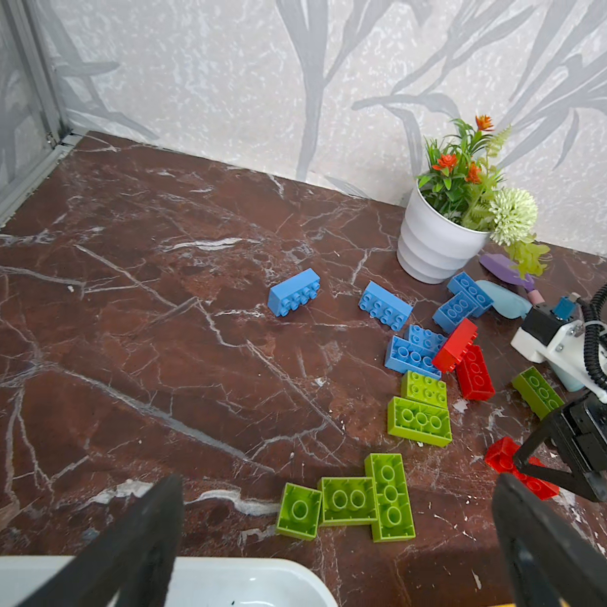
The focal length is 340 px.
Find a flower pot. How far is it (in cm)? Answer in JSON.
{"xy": [437, 245], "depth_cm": 45.7}
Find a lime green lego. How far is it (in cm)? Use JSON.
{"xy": [299, 511], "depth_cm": 28.1}
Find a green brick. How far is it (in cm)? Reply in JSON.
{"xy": [394, 527], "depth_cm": 29.9}
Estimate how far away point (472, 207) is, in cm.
43.6
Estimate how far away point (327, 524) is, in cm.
28.1
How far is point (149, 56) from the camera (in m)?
0.491
